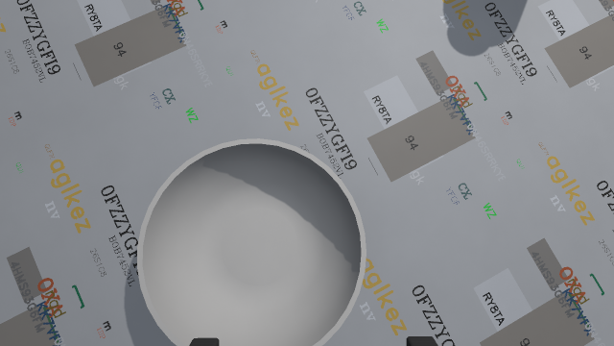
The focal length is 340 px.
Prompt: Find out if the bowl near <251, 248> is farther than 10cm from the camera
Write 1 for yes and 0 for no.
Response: 1

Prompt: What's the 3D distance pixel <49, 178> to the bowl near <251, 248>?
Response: About 14.6cm, straight-line.

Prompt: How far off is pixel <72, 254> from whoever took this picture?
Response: It's roughly 22.7cm from the lens.

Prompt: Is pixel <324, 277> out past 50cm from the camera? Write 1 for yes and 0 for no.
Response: 0

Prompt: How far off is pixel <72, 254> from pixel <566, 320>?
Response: About 33.6cm, straight-line.

